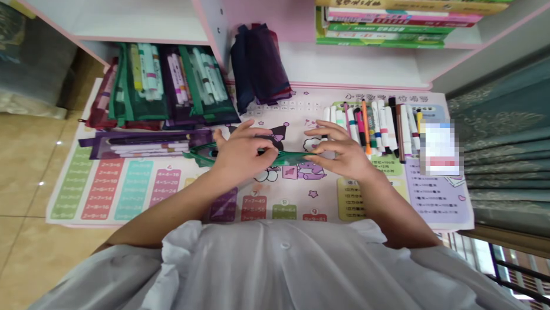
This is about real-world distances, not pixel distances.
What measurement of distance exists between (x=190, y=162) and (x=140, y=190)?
114 mm

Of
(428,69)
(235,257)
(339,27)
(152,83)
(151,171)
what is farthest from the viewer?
(428,69)

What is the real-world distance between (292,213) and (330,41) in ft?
1.346

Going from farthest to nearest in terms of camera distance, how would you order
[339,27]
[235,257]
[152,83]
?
1. [152,83]
2. [339,27]
3. [235,257]

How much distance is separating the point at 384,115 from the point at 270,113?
9.38 inches

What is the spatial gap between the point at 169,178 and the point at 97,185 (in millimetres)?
135

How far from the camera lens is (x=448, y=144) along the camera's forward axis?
40.7 cm

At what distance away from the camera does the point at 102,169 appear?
0.359 m

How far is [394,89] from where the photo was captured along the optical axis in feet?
1.475

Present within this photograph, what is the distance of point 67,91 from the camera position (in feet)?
3.410

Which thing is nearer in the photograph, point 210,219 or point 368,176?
point 368,176

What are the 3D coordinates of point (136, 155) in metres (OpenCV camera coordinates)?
(-0.267, 0.001, 0.352)

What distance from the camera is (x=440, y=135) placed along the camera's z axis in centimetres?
41.6

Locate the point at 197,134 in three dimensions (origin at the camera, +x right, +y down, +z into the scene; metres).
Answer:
(-0.157, -0.055, 0.369)

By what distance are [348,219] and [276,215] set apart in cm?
13.9

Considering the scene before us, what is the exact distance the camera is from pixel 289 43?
1.514 feet

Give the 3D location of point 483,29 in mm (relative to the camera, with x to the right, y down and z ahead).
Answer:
(368, -293, 316)

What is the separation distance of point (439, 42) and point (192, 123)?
0.473m

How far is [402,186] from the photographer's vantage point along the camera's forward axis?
384 millimetres

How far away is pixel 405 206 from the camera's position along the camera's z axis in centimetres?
30.5

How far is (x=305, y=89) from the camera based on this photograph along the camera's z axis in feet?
1.401

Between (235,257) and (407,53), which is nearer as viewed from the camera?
(235,257)

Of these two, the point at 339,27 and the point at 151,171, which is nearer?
the point at 339,27
